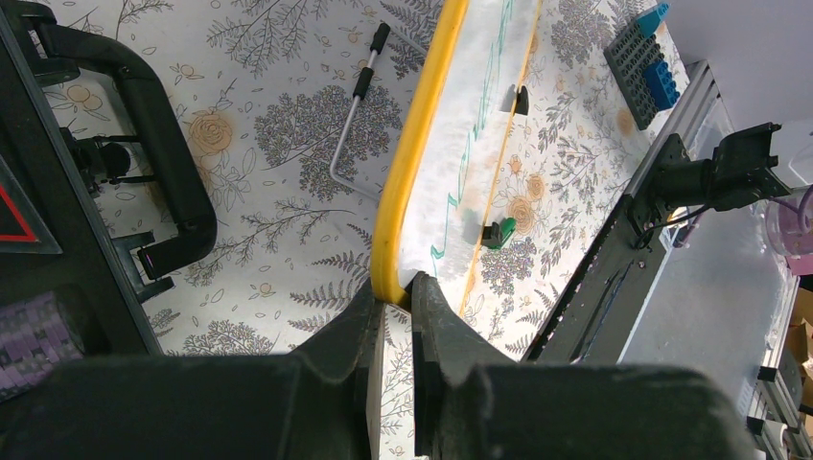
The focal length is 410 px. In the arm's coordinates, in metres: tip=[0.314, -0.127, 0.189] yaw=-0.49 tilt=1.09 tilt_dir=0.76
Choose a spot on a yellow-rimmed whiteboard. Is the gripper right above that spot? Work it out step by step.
Yellow-rimmed whiteboard: pixel (435, 198)
Going straight down, the gripper lands at: (275, 285)
Error right in the picture ≈ 0.011 m
Error up in the picture ≈ 0.032 m
Picture right, in the arm's axes = (cos(yaw), sin(yaw)) = (cos(-0.49), sin(-0.49)) = (0.882, -0.471)
Picture up, in the arm's axes = (-sin(yaw), cos(yaw)) = (0.471, 0.882)
Move = error right * picture right + error up * picture up = 0.011 * (0.882, -0.471) + 0.032 * (0.471, 0.882) = (0.025, 0.023) m
Goal = tip + move = (0.314, -0.127) + (0.025, 0.023) = (0.339, -0.104) m
Length of the move = sqrt(0.025^2 + 0.023^2) = 0.034 m
Lined up (within 0.02 m)? 0.034 >= 0.02, so no
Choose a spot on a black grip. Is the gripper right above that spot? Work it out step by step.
Black grip: pixel (380, 38)
Going straight down, the gripper lands at: (275, 285)
Error right in the picture ≈ 0.076 m
Error up in the picture ≈ 0.213 m
Picture right, in the arm's axes = (cos(yaw), sin(yaw)) = (cos(-0.49), sin(-0.49)) = (0.882, -0.471)
Picture up, in the arm's axes = (-sin(yaw), cos(yaw)) = (0.471, 0.882)
Move = error right * picture right + error up * picture up = 0.076 * (0.882, -0.471) + 0.213 * (0.471, 0.882) = (0.167, 0.152) m
Goal = tip + move = (0.314, -0.127) + (0.167, 0.152) = (0.481, 0.025) m
Length of the move = sqrt(0.167^2 + 0.152^2) = 0.226 m
Lined up (within 0.02 m)? 0.226 >= 0.02, so no
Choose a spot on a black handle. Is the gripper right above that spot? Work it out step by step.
Black handle: pixel (100, 55)
Going straight down, the gripper lands at: (275, 285)
Error right in the picture ≈ -0.112 m
Error up in the picture ≈ 0.126 m
Picture right, in the arm's axes = (cos(yaw), sin(yaw)) = (cos(-0.49), sin(-0.49)) = (0.882, -0.471)
Picture up, in the arm's axes = (-sin(yaw), cos(yaw)) = (0.471, 0.882)
Move = error right * picture right + error up * picture up = -0.112 * (0.882, -0.471) + 0.126 * (0.471, 0.882) = (-0.039, 0.164) m
Goal = tip + move = (0.314, -0.127) + (-0.039, 0.164) = (0.275, 0.037) m
Length of the move = sqrt((-0.039)^2 + 0.164^2) = 0.169 m
Lined up (within 0.02 m)? 0.169 >= 0.02, so no
